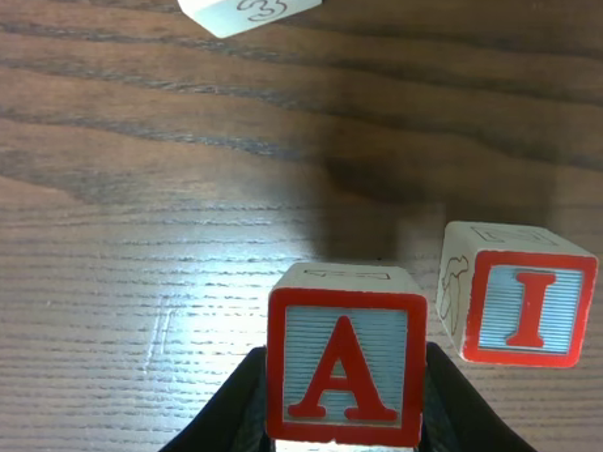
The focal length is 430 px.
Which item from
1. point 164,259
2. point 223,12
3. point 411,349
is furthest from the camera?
point 164,259

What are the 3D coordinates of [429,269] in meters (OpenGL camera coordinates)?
(0.040, -0.014, -0.129)

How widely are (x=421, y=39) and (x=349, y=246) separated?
6.3cm

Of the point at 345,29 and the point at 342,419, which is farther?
the point at 345,29

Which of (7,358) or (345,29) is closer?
(345,29)

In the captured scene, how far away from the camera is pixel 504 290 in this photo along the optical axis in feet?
0.319

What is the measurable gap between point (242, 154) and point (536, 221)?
9.1 cm

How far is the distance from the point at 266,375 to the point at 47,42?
11.4 cm

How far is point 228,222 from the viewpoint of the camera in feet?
0.436

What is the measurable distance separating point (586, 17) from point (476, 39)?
0.099 feet

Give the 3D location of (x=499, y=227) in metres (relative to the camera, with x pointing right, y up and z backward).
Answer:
(0.057, -0.001, -0.118)

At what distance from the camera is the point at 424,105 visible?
0.390 feet

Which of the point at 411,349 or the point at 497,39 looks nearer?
the point at 411,349

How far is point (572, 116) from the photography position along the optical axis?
11.5cm

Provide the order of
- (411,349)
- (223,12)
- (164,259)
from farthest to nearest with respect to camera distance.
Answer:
(164,259) → (223,12) → (411,349)

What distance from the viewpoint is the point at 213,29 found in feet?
0.358

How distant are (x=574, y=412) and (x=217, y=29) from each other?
0.532 feet

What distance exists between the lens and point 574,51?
0.111 m

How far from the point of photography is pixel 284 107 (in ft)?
0.405

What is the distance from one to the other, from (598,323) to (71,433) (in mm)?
183

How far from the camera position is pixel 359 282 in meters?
0.087

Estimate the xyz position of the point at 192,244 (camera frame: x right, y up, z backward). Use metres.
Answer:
(-0.033, -0.006, -0.136)

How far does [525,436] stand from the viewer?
0.139 meters
